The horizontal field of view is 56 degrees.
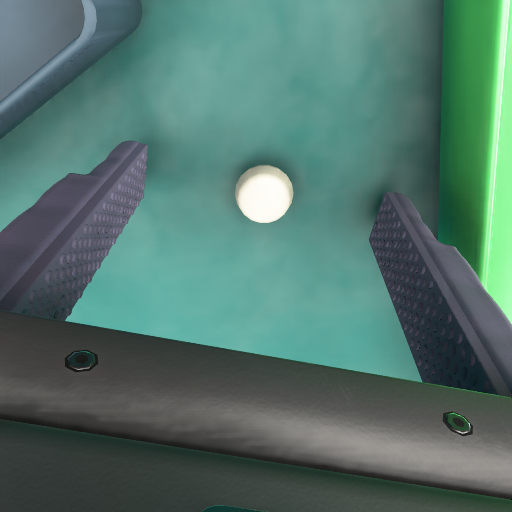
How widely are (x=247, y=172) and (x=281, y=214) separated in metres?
0.023

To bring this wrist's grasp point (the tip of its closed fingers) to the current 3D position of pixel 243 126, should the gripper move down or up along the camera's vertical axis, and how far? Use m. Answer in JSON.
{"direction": "up", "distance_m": 0.029}

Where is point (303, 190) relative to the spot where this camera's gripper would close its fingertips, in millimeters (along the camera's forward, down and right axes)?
(13, -3, 19)

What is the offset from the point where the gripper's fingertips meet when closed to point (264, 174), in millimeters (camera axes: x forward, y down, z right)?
(-6, -7, 1)

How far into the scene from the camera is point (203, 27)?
18.9cm

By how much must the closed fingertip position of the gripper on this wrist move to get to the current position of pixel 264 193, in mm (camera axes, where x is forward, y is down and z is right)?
(-6, 1, 1)

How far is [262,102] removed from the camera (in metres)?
0.202

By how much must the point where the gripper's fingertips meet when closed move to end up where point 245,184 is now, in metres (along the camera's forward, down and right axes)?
(-0.005, -0.003, -0.007)

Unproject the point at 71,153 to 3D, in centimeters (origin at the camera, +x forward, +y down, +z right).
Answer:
(21.5, -4.6, -8.2)

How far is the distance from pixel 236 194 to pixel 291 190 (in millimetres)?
24

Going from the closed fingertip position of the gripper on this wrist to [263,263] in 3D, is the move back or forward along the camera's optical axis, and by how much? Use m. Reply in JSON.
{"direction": "forward", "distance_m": 0.032}

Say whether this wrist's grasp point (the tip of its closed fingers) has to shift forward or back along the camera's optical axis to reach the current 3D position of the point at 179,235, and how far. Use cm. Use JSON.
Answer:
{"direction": "forward", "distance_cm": 2.6}

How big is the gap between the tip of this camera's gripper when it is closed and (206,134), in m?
0.036

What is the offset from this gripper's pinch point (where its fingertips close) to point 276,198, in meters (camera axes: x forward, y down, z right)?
(-0.005, 0.003, 0.006)

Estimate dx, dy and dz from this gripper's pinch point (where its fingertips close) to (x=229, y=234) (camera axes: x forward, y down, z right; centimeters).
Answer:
(2.5, 1.6, -1.6)

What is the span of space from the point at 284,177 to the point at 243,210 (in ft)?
0.073

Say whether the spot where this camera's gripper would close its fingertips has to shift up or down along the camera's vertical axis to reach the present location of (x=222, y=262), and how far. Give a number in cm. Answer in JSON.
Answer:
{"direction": "down", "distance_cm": 3.0}

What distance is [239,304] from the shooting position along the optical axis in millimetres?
251

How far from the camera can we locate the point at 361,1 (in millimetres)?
183

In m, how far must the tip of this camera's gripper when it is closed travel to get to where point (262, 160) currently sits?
0.017
